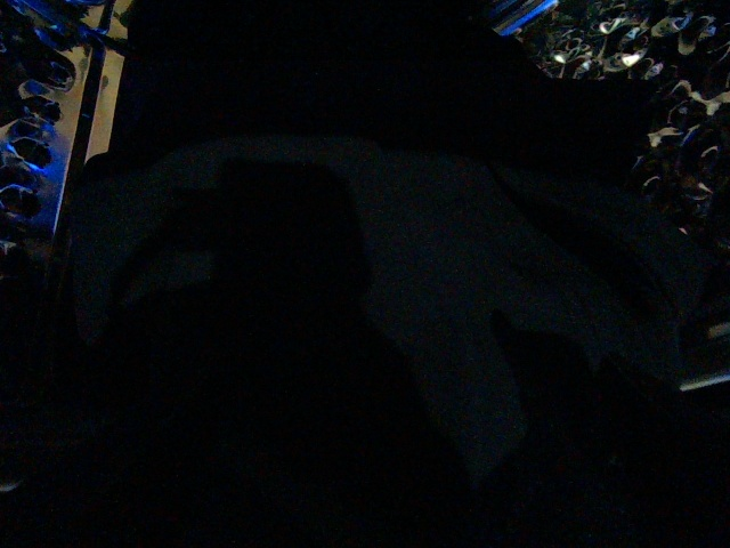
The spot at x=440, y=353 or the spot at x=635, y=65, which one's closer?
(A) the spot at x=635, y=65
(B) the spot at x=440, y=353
B
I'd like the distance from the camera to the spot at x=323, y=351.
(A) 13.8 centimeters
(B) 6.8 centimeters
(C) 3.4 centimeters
A
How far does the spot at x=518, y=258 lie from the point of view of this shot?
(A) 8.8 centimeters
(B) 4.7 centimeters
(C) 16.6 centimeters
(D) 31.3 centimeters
C
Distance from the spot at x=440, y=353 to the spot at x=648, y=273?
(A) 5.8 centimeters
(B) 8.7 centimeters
B
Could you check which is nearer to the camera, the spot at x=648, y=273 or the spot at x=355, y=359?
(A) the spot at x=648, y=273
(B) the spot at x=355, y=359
B
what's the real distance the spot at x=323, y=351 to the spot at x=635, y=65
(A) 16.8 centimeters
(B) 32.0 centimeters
B
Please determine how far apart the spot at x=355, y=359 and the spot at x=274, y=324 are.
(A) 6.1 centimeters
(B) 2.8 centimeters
B
